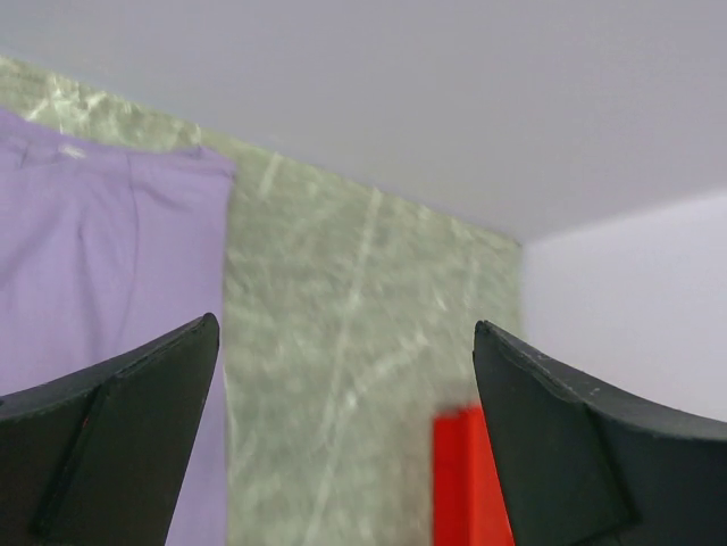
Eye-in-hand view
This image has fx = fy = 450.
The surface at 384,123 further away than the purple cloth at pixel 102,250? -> Yes
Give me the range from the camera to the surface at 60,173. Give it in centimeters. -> About 36.1 cm
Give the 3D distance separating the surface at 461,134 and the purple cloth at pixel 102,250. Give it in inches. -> About 14.3 in
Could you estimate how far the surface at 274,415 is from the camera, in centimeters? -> About 44.1 cm
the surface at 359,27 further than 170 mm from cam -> Yes
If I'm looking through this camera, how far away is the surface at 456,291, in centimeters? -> About 65.9 cm
